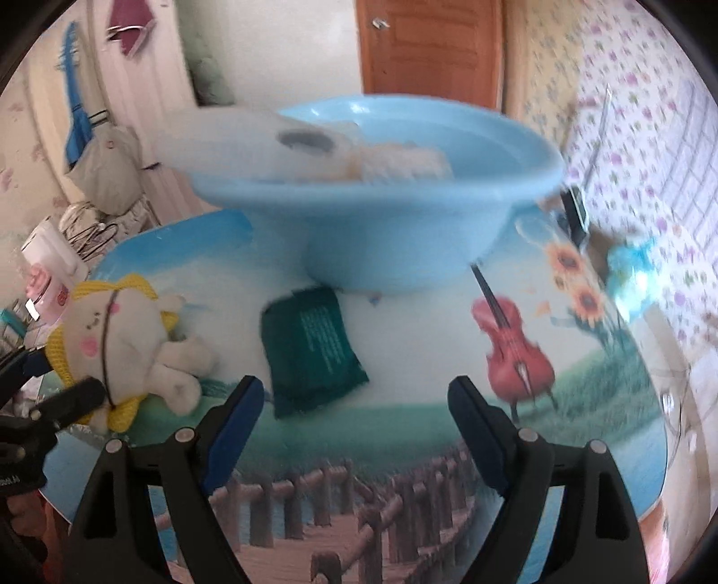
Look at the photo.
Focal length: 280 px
Can you measure the spot at x=332, y=500 to the spot at x=246, y=157?
A) 25.2 cm B) 15.1 cm
B)
Can you measure the spot at x=557, y=258 to the spot at x=478, y=325?
A) 3.3 cm B) 6.2 cm C) 12.0 cm D) 1.7 cm
C)
Can you measure the spot at x=133, y=243 to the spot at x=278, y=201?
A) 19.7 cm B) 34.1 cm
B)
The spot at x=332, y=500 nearer to the lens than the spot at x=557, y=258?
A) Yes B) No
A)
What's the depth of the spot at x=281, y=444 in this frame?
A) 17.4 cm B) 12.1 cm
B)
depth check: the spot at x=133, y=243 vs the spot at x=278, y=201, which is farther
A) the spot at x=278, y=201 B) the spot at x=133, y=243
B)
Work out which of the spot at x=246, y=157 and the spot at x=478, y=325 is closer to the camera.
A) the spot at x=478, y=325 B) the spot at x=246, y=157
B)
